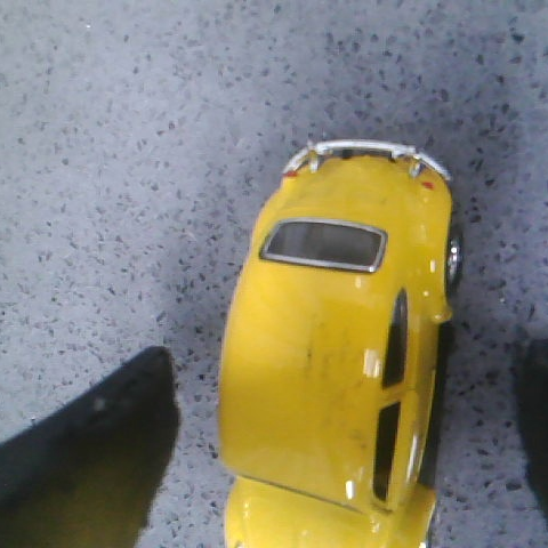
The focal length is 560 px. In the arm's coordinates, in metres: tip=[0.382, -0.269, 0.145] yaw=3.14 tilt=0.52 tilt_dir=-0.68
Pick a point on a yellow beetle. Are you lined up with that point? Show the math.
Yellow beetle: at (338, 311)
Going straight down, the gripper lands at: (341, 411)
Offset right in the image ~ 0.003 m
Offset up in the image ~ 0.022 m
Image right, in the arm's axes = (cos(yaw), sin(yaw)) = (cos(3.14), sin(3.14)) = (-1.000, 0.002)
Image up, in the arm's axes = (-sin(yaw), cos(yaw)) = (-0.002, -1.000)
Move = offset right * image right + offset up * image up = 0.003 * (-1.000, 0.002) + 0.022 * (-0.002, -1.000) = (-0.003, -0.022) m
Goal = tip + move = (0.382, -0.269) + (-0.003, -0.022) = (0.379, -0.291) m
Distance to move = sqrt((-0.003)**2 + (-0.022)**2) = 0.022 m
Lined up (within 0.02 m)? 0.022 >= 0.02, so no
